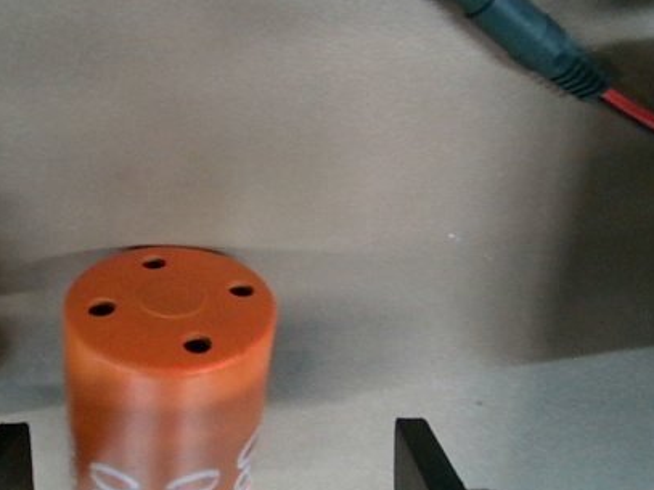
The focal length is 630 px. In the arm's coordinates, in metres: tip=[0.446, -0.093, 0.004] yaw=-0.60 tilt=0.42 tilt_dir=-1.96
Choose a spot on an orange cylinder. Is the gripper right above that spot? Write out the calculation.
Orange cylinder: pixel (171, 328)
Going straight down, the gripper lands at: (216, 435)
Error right in the image ≈ -0.008 m
Error up in the image ≈ 0.050 m
Image right, in the arm's axes = (cos(yaw), sin(yaw)) = (cos(-0.60), sin(-0.60)) = (0.825, -0.565)
Image up, in the arm's axes = (-sin(yaw), cos(yaw)) = (0.565, 0.825)
Move = error right × image right + error up × image up = -0.008 × (0.825, -0.565) + 0.050 × (0.565, 0.825) = (0.022, 0.046) m
Target = tip + move = (0.446, -0.093) + (0.022, 0.046) = (0.468, -0.047) m
Distance to move = √(0.022² + 0.046²) = 0.051 m
Lined up (within 0.02 m)? 0.051 ≥ 0.02, so no
